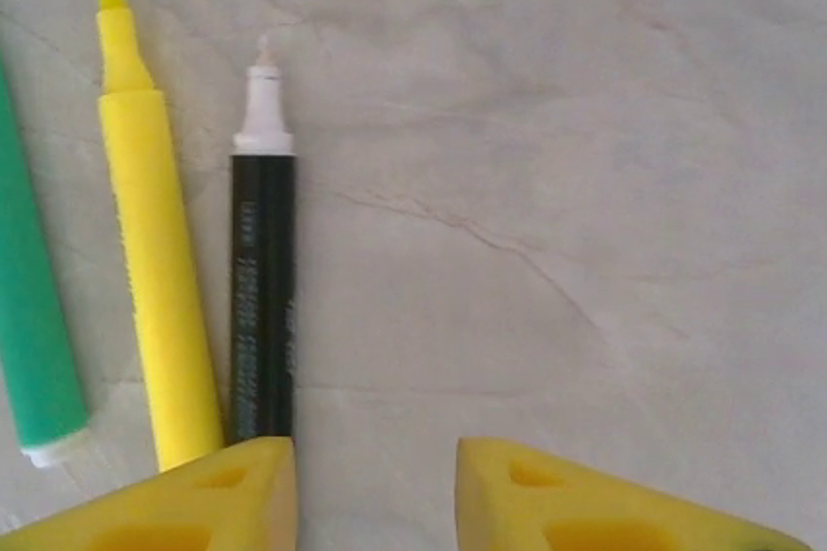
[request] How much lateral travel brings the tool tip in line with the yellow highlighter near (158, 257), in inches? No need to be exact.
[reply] Left: 2 in.
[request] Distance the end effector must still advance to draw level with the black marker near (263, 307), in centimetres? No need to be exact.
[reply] 7 cm.
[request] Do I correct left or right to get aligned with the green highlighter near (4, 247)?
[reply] Left.
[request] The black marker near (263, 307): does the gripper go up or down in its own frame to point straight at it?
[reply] Down.
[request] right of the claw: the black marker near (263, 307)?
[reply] No.
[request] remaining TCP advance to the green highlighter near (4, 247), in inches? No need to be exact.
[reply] 3 in.
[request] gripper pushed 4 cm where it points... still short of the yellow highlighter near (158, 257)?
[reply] Yes.
